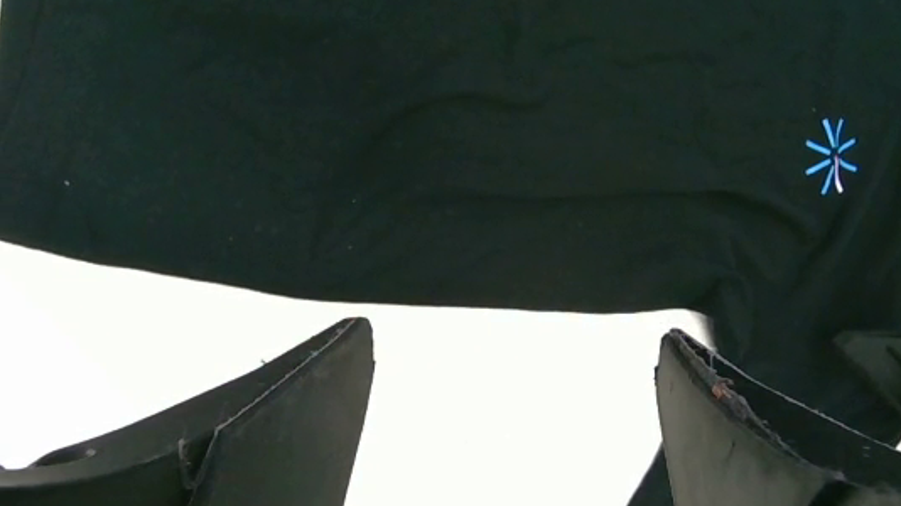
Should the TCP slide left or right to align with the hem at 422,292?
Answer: left
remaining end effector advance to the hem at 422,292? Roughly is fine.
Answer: approximately 5 inches
